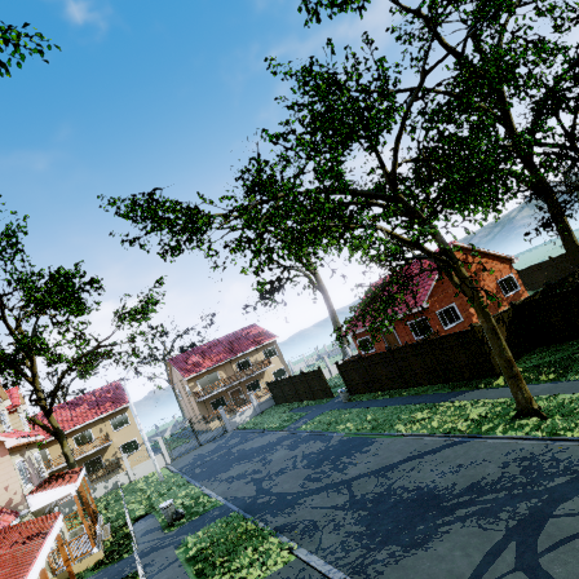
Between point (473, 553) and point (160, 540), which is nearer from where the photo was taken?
point (473, 553)

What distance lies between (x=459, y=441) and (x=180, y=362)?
4267cm

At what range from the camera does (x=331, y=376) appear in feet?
150

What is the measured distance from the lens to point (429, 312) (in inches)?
1178

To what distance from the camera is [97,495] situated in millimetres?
33212

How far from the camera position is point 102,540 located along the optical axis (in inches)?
762

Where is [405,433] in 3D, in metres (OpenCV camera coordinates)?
(4.71, 6.02, 17.54)

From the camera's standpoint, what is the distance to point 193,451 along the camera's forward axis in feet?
121

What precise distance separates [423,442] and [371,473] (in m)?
2.42

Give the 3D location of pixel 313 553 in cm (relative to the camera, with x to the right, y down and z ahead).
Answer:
(61, 722, 1119)

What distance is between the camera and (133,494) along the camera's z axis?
28855mm

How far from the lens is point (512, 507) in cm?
970

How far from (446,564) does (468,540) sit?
807mm

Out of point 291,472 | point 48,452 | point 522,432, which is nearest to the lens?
point 522,432

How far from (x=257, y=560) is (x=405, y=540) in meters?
4.57

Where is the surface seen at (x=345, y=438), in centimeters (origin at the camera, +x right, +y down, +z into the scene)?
(268, 741, 2058)

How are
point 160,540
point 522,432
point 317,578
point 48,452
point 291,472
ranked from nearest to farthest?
1. point 317,578
2. point 522,432
3. point 160,540
4. point 291,472
5. point 48,452

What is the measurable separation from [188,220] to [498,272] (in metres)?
27.2

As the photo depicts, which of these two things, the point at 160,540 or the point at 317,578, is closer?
the point at 317,578

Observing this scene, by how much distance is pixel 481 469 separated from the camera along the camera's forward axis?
12.0 m

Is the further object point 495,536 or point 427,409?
point 427,409

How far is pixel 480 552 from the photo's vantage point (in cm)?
864

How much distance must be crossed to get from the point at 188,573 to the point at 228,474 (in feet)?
35.1
